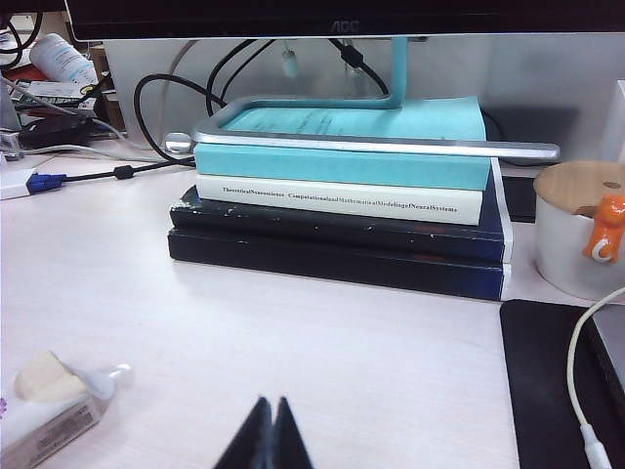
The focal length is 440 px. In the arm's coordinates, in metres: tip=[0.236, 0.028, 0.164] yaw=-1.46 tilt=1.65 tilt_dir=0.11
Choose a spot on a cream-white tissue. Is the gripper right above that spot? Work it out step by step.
Cream-white tissue: at (39, 374)
Spot straight below the gripper: below the picture
Gap right in the picture ~ -0.161 m
Gap up in the picture ~ 0.123 m
Picture right, in the arm's axes = (cos(yaw), sin(yaw)) = (cos(-1.46), sin(-1.46)) = (0.111, -0.994)
Picture up, in the arm's axes = (-sin(yaw), cos(yaw)) = (0.994, 0.111)
Move = gap right * picture right + gap up * picture up = -0.161 * (0.111, -0.994) + 0.123 * (0.994, 0.111) = (0.104, 0.174) m
Target = tip + move = (0.236, 0.028) + (0.104, 0.174) = (0.340, 0.202) m
Length of the move = sqrt(0.104**2 + 0.174**2) = 0.203 m
Lined up (within 0.02 m)? 0.203 >= 0.02, so no
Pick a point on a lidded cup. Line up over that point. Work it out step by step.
Lidded cup: at (581, 230)
Spot straight below the gripper: below the picture
Gap right in the picture ~ 0.184 m
Gap up in the picture ~ 0.212 m
Picture right, in the arm's axes = (cos(yaw), sin(yaw)) = (cos(-1.46), sin(-1.46)) = (0.111, -0.994)
Picture up, in the arm's axes = (-sin(yaw), cos(yaw)) = (0.994, 0.111)
Move = gap right * picture right + gap up * picture up = 0.184 * (0.111, -0.994) + 0.212 * (0.994, 0.111) = (0.231, -0.159) m
Target = tip + move = (0.236, 0.028) + (0.231, -0.159) = (0.467, -0.131) m
Length of the move = sqrt(0.231**2 + (-0.159)**2) = 0.280 m
Lined up already (within 0.02 m)? 0.280 >= 0.02, so no
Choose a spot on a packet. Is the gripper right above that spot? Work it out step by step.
Packet: at (43, 421)
Spot straight below the gripper: below the picture
Gap right in the picture ~ -0.144 m
Gap up in the picture ~ 0.095 m
Picture right, in the arm's axes = (cos(yaw), sin(yaw)) = (cos(-1.46), sin(-1.46)) = (0.111, -0.994)
Picture up, in the arm's axes = (-sin(yaw), cos(yaw)) = (0.994, 0.111)
Move = gap right * picture right + gap up * picture up = -0.144 * (0.111, -0.994) + 0.095 * (0.994, 0.111) = (0.078, 0.154) m
Target = tip + move = (0.236, 0.028) + (0.078, 0.154) = (0.314, 0.182) m
Length of the move = sqrt(0.078**2 + 0.154**2) = 0.173 m
Lined up (within 0.02 m)? 0.173 >= 0.02, so no
